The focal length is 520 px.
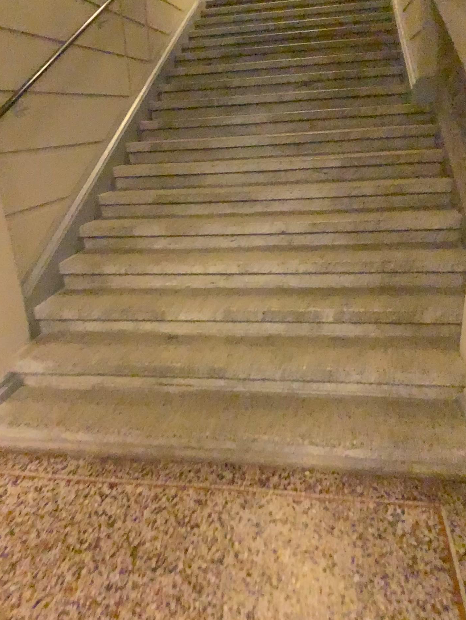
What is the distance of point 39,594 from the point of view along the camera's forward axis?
5.50ft

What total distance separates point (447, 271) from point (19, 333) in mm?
2292

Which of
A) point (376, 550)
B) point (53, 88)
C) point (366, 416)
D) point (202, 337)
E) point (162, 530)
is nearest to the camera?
point (376, 550)

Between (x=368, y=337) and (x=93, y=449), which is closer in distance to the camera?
(x=93, y=449)

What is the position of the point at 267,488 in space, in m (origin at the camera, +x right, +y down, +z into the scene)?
(0.13, 0.71, 2.08)

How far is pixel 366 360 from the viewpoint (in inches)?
93.3

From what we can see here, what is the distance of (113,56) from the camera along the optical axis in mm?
4030

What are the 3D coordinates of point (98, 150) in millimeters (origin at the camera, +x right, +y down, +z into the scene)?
(-962, -1146, 3746)

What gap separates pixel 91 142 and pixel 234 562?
2.93 meters

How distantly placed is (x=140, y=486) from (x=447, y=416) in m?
1.29

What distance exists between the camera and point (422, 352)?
2390 mm

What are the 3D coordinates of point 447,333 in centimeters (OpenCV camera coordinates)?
(102, 11, 249)

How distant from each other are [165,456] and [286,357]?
27.7 inches

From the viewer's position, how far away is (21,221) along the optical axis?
286 centimetres

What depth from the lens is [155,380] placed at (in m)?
2.55

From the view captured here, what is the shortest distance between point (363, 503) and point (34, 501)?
50.5 inches

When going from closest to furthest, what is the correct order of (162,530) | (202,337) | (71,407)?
1. (162,530)
2. (71,407)
3. (202,337)

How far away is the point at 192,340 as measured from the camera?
265 cm

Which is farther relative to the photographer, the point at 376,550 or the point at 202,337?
the point at 202,337

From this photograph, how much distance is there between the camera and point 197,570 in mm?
1726

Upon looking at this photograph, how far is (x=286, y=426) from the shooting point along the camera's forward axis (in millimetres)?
2203

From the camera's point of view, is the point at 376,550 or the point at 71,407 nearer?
the point at 376,550

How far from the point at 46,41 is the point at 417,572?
3265 millimetres
